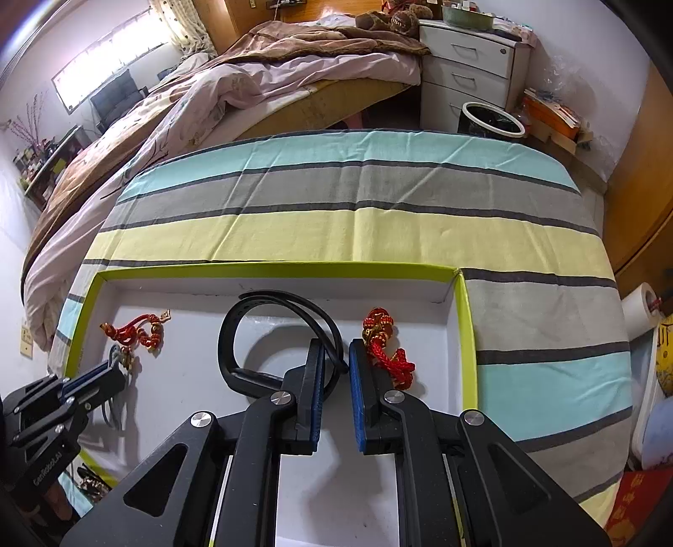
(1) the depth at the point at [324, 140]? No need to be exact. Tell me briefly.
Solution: About 226mm.
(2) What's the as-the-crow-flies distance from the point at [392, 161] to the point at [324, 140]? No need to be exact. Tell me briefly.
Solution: They're about 75mm apart.
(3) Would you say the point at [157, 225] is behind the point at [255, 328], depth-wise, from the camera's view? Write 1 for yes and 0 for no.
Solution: 1
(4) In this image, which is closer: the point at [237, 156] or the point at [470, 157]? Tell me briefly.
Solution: The point at [470, 157] is in front.
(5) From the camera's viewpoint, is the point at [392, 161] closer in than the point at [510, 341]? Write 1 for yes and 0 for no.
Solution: 0
